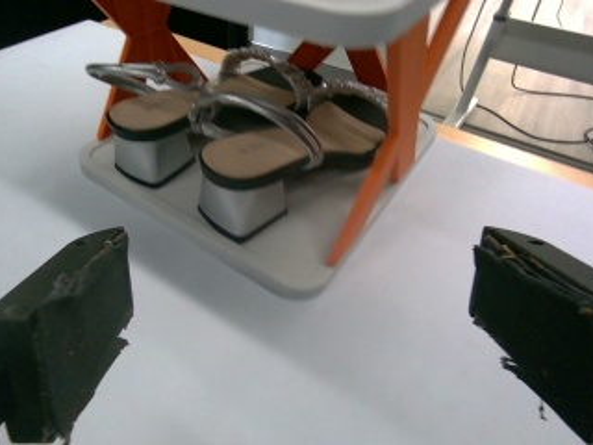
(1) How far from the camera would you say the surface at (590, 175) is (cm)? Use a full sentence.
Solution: In this image, the depth of the surface at (590, 175) is roughly 41.8 centimetres.
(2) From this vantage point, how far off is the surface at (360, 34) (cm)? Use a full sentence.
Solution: The surface at (360, 34) sits 14.5 centimetres from the camera.
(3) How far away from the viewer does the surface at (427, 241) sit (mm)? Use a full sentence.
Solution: The surface at (427, 241) sits 308 millimetres from the camera.
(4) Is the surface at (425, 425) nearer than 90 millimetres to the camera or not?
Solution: no
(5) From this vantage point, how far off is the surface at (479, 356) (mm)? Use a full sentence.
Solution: From where the picture was taken, the surface at (479, 356) is about 247 millimetres away.
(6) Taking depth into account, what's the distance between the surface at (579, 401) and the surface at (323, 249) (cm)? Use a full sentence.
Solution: The surface at (579, 401) and the surface at (323, 249) are 21.2 centimetres apart.
